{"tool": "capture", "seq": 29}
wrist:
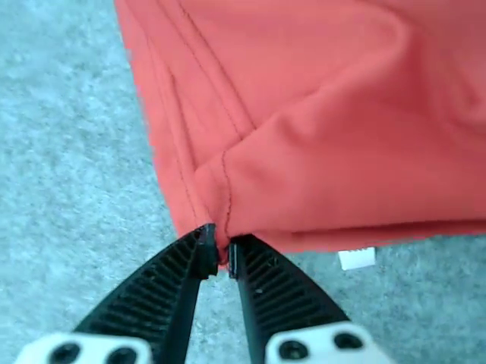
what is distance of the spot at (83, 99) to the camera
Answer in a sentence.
Measured from the camera, the spot at (83, 99) is 0.156 m away.
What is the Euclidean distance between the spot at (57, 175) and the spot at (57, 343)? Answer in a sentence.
The direct distance between the spot at (57, 175) and the spot at (57, 343) works out to 0.107 m.
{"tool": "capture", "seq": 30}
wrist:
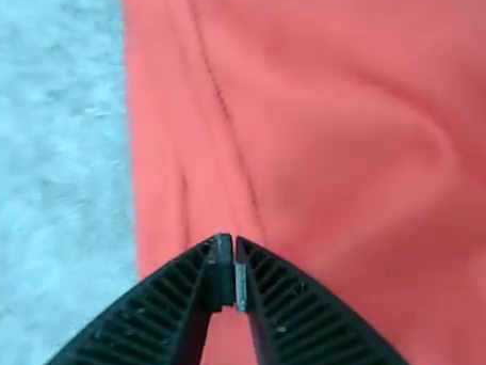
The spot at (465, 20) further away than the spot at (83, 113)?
no
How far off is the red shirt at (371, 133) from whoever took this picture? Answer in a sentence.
In this image, the depth of the red shirt at (371, 133) is roughly 0.141 m.
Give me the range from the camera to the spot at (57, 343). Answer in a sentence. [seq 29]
The picture puts the spot at (57, 343) at a depth of 0.075 m.
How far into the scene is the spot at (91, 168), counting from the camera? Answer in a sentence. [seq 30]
Along the camera's viewing axis, the spot at (91, 168) is 0.165 m out.
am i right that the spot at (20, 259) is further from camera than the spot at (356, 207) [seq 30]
yes
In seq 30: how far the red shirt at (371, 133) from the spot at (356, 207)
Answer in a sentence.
The 3D distance between the red shirt at (371, 133) and the spot at (356, 207) comes to 0.023 m.
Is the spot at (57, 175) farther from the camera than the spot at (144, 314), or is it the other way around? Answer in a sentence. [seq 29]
Checking the spot at (57, 175) against the spot at (144, 314), the farther from the camera turns out to be the spot at (57, 175).
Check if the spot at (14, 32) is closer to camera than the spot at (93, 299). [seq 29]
yes
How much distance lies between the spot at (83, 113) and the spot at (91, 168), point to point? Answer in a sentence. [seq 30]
The estimated distance from the spot at (91, 168) to the spot at (83, 113) is 0.018 m.
